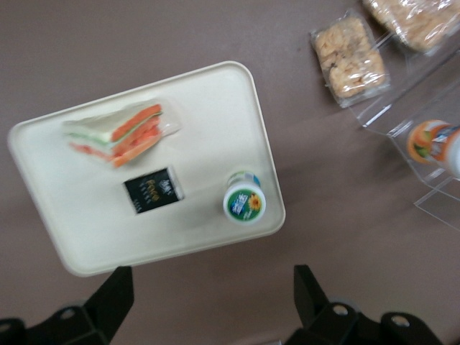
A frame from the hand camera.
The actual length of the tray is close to 39.3 centimetres.
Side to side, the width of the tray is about 27.2 centimetres.
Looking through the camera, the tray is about 46.4 centimetres away.
